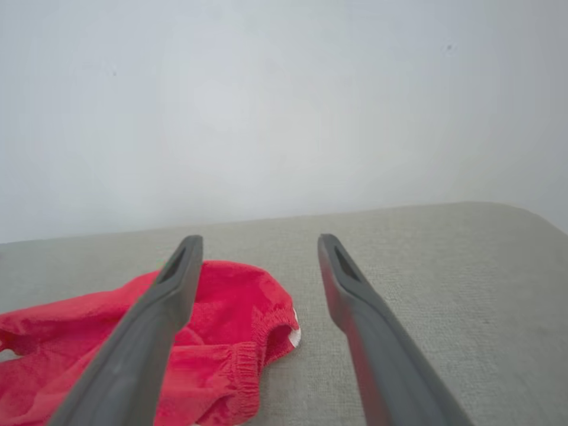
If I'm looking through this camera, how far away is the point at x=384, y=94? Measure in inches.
Roughly 18.7 inches.
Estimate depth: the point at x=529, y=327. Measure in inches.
Roughly 9.5 inches.
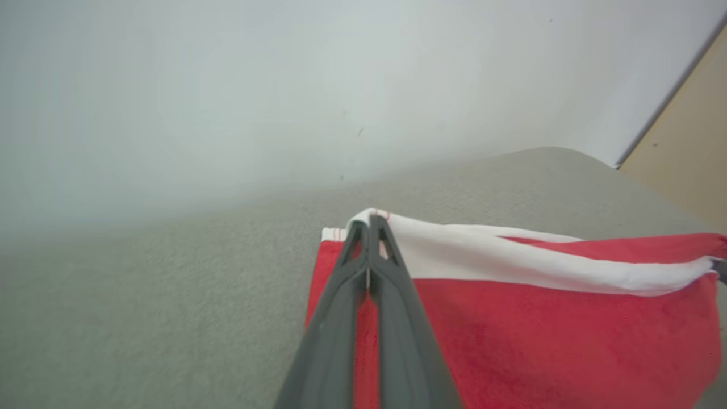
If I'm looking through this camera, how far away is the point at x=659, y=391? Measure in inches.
Roughly 6.7 inches.
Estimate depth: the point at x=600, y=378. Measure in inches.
Roughly 7.0 inches.
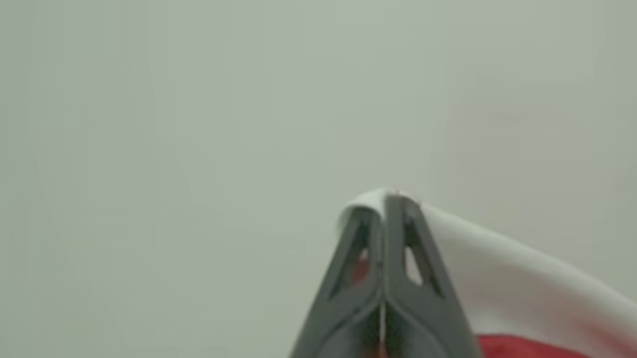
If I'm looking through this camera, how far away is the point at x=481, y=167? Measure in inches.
Roughly 22.0 inches.
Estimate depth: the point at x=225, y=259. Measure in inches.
Roughly 19.0 inches.
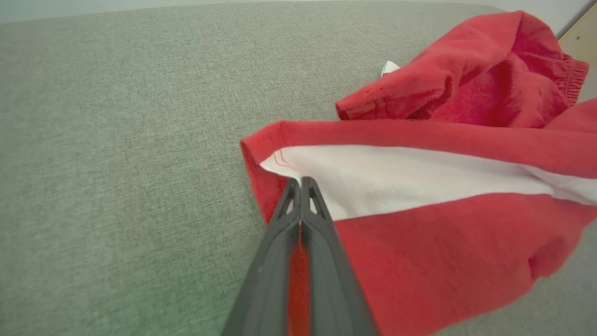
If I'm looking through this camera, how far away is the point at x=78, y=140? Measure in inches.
Roughly 4.6 inches.
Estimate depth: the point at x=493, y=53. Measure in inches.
Roughly 5.5 inches.
